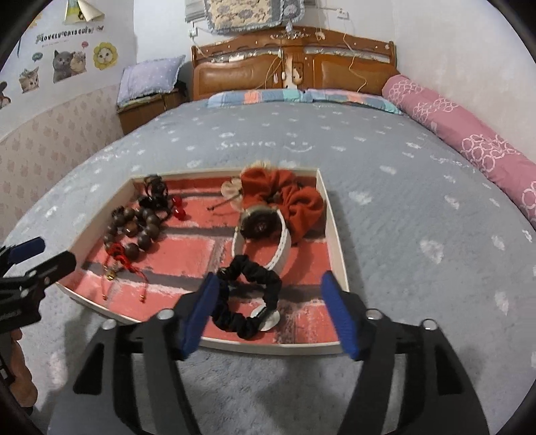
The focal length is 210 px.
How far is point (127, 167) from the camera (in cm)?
46.2
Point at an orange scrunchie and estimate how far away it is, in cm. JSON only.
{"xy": [300, 206], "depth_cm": 22.1}
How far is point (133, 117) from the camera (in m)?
1.41
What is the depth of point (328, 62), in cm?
124.0
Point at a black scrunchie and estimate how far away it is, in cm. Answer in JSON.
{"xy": [227, 321], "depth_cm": 14.5}
